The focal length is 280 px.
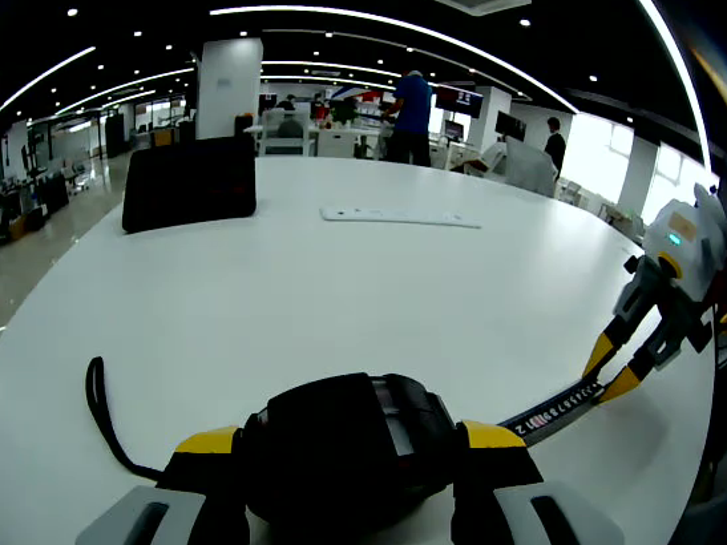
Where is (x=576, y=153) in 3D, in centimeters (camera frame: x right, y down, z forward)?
(428.2, -251.1, 418.4)

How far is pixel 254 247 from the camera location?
0.323 meters

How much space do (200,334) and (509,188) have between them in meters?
1.182

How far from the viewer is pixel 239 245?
1.066 ft

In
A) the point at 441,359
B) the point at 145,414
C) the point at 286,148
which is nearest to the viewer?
the point at 145,414

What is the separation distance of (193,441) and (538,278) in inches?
16.80

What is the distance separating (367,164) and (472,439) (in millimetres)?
920

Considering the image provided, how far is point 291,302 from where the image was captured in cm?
24.7

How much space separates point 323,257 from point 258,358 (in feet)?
0.521

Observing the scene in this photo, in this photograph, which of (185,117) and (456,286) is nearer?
(456,286)

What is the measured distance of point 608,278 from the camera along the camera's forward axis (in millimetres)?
421

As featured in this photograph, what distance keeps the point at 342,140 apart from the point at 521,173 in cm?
214.1

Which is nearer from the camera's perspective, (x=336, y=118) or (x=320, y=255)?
(x=320, y=255)

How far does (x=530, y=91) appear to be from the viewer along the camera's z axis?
4444mm

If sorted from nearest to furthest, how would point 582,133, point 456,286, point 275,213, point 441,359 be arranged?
point 441,359 → point 456,286 → point 275,213 → point 582,133

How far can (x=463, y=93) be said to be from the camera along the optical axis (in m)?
3.227

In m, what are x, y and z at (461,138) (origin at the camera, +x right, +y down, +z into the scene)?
(1.371, -1.901, 3.515)

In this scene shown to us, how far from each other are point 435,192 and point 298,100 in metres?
6.395

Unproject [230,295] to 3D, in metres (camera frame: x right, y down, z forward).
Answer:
(-0.123, 0.020, 0.243)

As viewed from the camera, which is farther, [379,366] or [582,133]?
[582,133]

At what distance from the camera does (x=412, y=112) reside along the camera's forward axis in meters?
2.522

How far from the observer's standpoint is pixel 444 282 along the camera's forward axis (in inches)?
12.12

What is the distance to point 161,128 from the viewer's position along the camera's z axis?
168.50 inches
